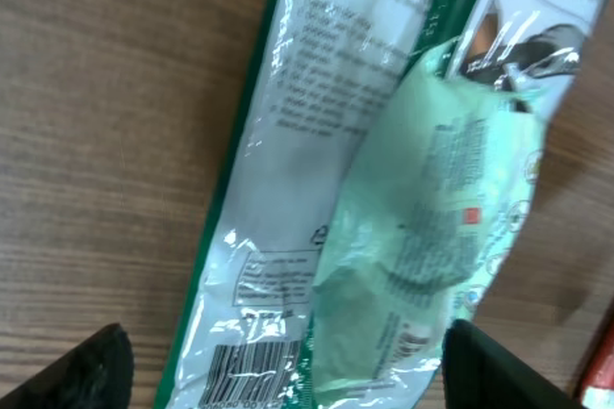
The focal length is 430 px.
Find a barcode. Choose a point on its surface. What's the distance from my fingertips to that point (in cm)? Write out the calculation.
Where the fingertips would meet: pixel (286, 346), depth ≈ 9.5 cm
Barcode: pixel (251, 367), depth ≈ 16.1 cm
Ahead = object depth - fingertip depth = 16.1 - 9.5 = 6.6 cm
Right of the fingertips ≈ -1.4 cm
Down from the fingertips ≈ 3.2 cm
Distance = sqrt(ahead^2 + right^2 + down^2) = sqrt(6.6^2 + (-1.4)^2 + 3.2^2) = 7.5 cm
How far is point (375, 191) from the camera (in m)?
0.140
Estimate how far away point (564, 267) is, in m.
0.237
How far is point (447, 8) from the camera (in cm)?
14.0
